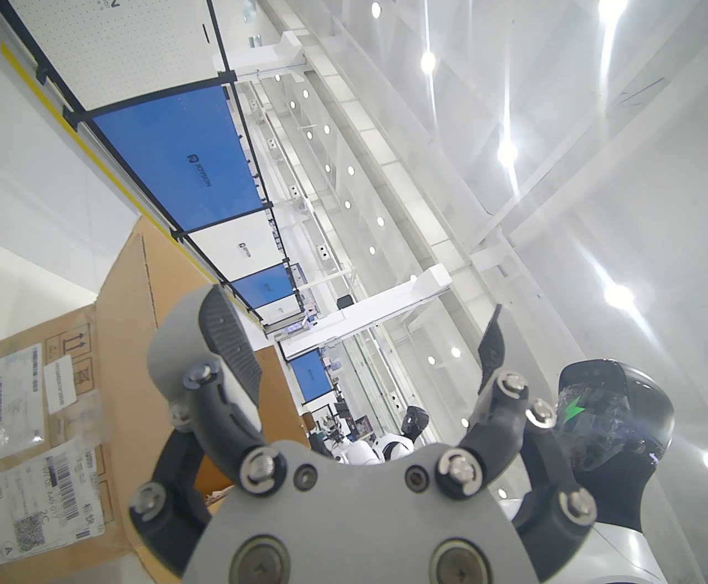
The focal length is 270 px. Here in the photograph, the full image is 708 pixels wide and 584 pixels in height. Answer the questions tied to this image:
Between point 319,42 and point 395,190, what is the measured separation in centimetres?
529.4

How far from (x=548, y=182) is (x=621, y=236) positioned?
4.486ft

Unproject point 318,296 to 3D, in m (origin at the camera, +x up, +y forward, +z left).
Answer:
(-0.093, 7.768, 1.241)

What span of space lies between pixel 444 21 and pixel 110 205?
599.0 cm

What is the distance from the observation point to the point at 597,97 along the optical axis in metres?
3.21

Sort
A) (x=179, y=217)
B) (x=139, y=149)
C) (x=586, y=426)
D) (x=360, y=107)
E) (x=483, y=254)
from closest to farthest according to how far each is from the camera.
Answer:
1. (x=586, y=426)
2. (x=139, y=149)
3. (x=179, y=217)
4. (x=483, y=254)
5. (x=360, y=107)

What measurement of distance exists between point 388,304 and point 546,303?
129.47 inches

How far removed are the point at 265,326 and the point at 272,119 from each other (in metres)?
6.89

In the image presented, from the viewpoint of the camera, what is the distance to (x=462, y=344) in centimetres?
675.9

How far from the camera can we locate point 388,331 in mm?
8552

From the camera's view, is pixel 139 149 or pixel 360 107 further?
pixel 360 107

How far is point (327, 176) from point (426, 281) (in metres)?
5.21

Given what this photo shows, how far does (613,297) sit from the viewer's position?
392.2cm

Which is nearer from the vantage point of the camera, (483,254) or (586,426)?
(586,426)

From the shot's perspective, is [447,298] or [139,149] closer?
[139,149]

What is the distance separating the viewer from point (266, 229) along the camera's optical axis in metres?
3.53

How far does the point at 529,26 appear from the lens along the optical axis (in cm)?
347.0

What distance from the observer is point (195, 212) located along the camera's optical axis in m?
2.83

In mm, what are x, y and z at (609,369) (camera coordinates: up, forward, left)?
(-135, 440, -438)

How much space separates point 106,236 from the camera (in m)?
1.70

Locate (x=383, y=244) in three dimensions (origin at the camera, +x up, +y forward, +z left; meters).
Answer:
(1.443, 7.922, -0.666)

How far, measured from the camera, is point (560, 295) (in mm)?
4670

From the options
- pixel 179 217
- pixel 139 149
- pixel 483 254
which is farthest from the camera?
pixel 483 254
